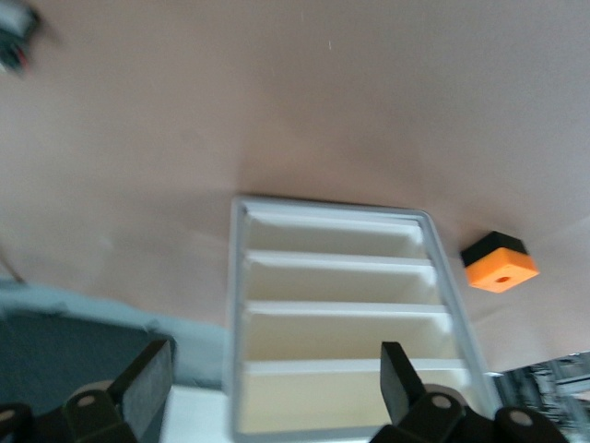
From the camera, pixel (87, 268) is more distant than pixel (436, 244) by 5.2 inches.
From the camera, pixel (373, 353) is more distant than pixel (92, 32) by 4.5 inches.
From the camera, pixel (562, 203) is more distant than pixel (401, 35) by 7.9 inches.
